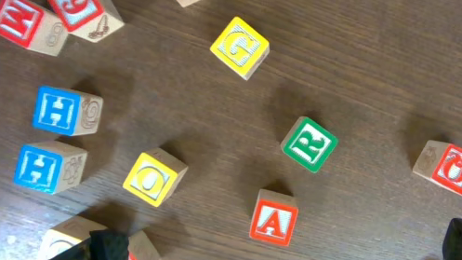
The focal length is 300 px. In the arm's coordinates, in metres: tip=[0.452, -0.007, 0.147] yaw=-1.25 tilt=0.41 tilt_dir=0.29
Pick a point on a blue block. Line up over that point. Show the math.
Blue block: at (58, 102)
Where the gripper would land: (272, 169)
Gap right in the picture ≈ -0.152 m
Gap up in the picture ≈ 0.052 m
Picture right, in the arm's axes = (cos(yaw), sin(yaw)) = (cos(-1.25), sin(-1.25)) = (0.315, -0.949)
Picture up, in the arm's axes = (-sin(yaw), cos(yaw)) = (0.949, 0.315)
Move = gap right · picture right + gap up · picture up = -0.152 · (0.315, -0.949) + 0.052 · (0.949, 0.315) = (0.001, 0.161) m
New position = tip + move = (0.452, -0.007) + (0.001, 0.161) = (0.453, 0.154) m
Distance to move = √(0.001² + 0.161²) = 0.161 m
Lined up to begin with (within 0.02 m)? 0.161 ≥ 0.02, so no
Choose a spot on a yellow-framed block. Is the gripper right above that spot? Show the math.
Yellow-framed block: at (157, 172)
Where the gripper would land: (272, 169)
Gap right in the picture ≈ -0.083 m
Gap up in the picture ≈ 0.001 m
Picture right, in the arm's axes = (cos(yaw), sin(yaw)) = (cos(-1.25), sin(-1.25)) = (0.315, -0.949)
Picture up, in the arm's axes = (-sin(yaw), cos(yaw)) = (0.949, 0.315)
Move = gap right · picture right + gap up · picture up = -0.083 · (0.315, -0.949) + 0.001 · (0.949, 0.315) = (-0.025, 0.079) m
New position = tip + move = (0.452, -0.007) + (-0.025, 0.079) = (0.427, 0.072) m
Distance to move = √((-0.025)² + 0.079²) = 0.083 m
Lined up (within 0.02 m)? 0.083 ≥ 0.02, so no
